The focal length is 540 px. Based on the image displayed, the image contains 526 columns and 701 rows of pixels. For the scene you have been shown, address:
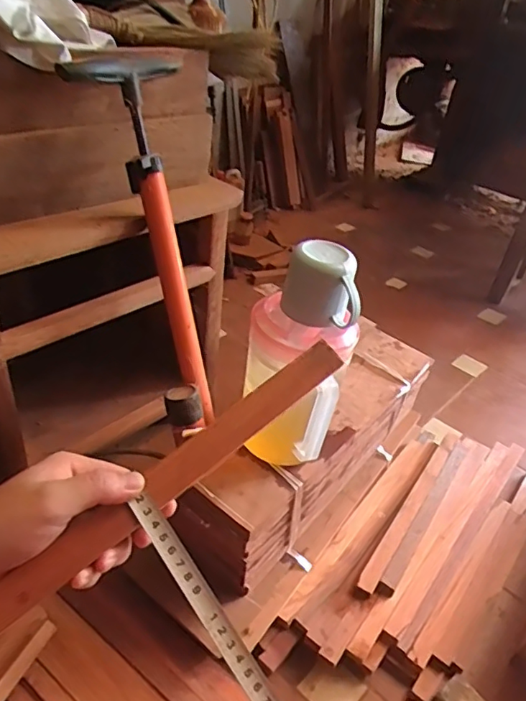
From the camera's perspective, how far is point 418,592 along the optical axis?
84.4cm

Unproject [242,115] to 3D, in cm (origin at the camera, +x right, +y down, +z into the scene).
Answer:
(-7.1, -81.2, 187.0)

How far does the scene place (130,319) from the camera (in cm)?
87.7

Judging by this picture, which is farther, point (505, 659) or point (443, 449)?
point (443, 449)

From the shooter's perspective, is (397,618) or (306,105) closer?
(397,618)

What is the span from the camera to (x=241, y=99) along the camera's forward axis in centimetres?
184.2

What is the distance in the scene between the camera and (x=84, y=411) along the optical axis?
0.969m

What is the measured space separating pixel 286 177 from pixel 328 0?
2.507ft

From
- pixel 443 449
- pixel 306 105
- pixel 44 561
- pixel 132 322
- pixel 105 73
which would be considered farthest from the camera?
pixel 306 105

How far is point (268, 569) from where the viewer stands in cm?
78.0

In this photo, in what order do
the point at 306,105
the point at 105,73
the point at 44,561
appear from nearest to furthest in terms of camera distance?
the point at 44,561
the point at 105,73
the point at 306,105

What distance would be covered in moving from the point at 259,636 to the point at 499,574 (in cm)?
44.9

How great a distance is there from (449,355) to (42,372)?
1.077m

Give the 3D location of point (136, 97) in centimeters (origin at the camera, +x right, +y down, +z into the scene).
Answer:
(-16.3, -32.7, 69.7)

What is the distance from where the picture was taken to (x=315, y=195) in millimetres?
2261

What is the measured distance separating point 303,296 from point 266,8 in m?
1.220

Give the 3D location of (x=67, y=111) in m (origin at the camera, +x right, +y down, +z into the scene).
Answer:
(-0.259, -0.316, 0.716)

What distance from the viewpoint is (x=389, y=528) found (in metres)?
0.901

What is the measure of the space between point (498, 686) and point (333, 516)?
13.21 inches

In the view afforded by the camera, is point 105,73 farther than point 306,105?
No

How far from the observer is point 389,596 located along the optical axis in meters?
0.821

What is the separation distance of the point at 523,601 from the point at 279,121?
1786 millimetres

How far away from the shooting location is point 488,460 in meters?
1.110
